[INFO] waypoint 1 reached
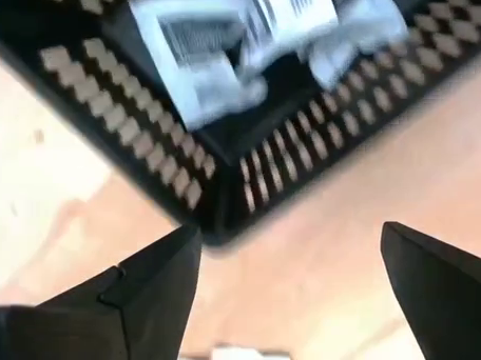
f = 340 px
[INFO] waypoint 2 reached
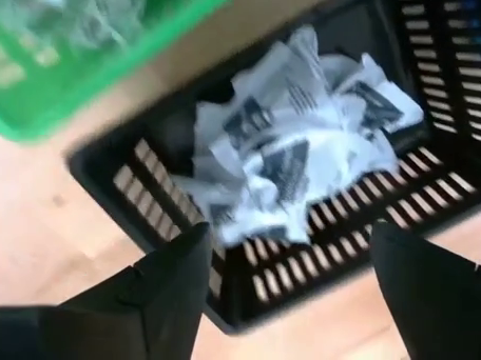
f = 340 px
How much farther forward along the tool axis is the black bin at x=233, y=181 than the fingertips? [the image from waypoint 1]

45 mm

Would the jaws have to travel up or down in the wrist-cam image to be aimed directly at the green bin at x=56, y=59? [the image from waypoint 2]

up

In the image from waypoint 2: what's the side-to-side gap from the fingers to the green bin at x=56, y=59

86 mm to the left

